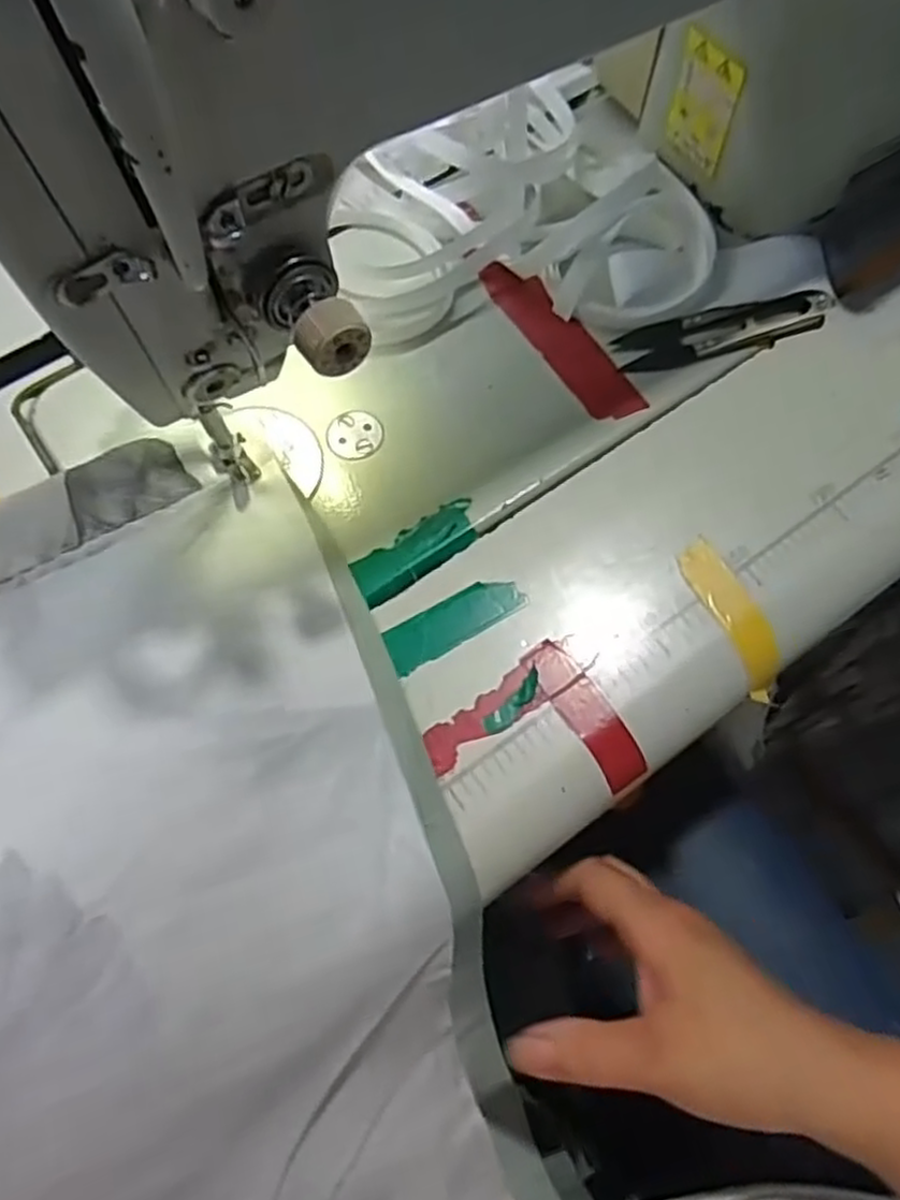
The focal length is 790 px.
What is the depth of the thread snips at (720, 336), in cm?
36.3
